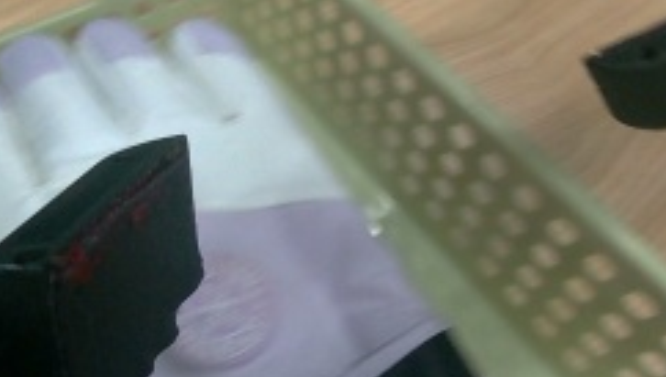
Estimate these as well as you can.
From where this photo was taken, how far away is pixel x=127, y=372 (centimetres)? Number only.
7.9
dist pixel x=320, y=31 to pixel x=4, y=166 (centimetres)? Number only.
12.0
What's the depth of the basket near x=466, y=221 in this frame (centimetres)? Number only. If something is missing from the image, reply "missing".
21.5
